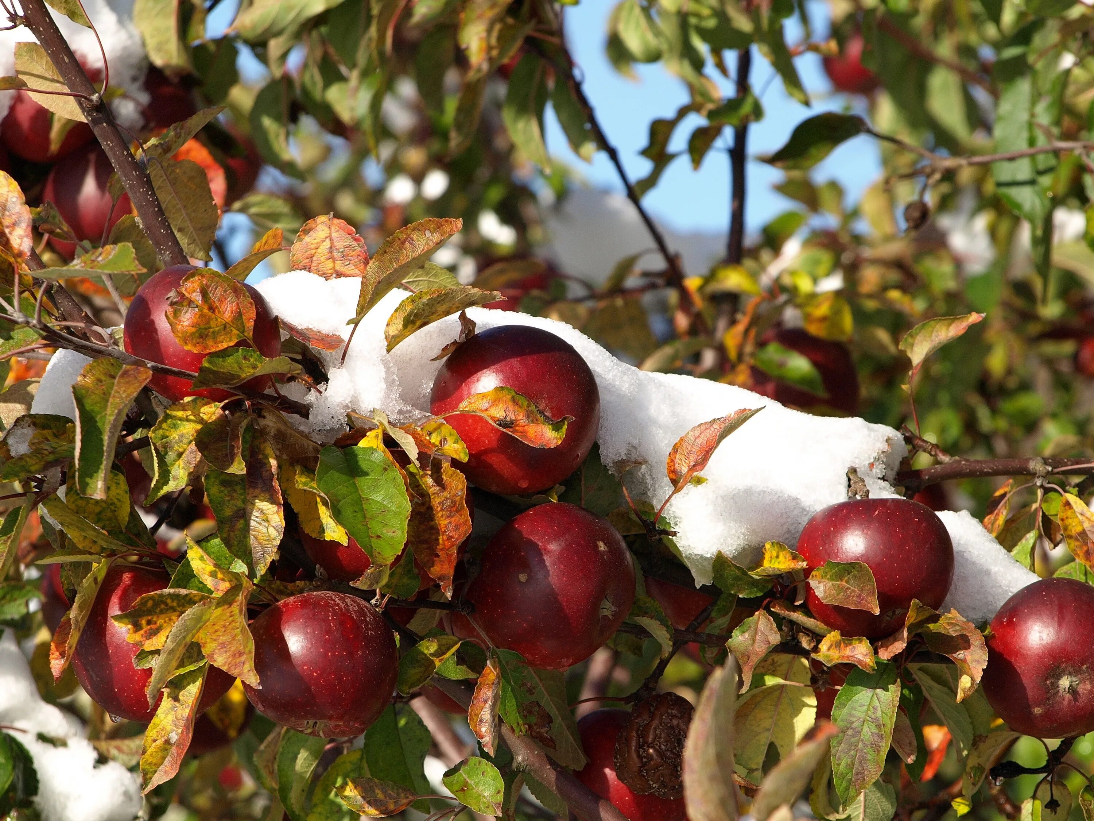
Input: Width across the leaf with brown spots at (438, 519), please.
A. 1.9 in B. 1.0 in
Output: B
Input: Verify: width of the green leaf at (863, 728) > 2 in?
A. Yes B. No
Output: B
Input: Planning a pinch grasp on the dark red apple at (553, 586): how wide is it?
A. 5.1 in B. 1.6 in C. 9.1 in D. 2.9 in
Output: D
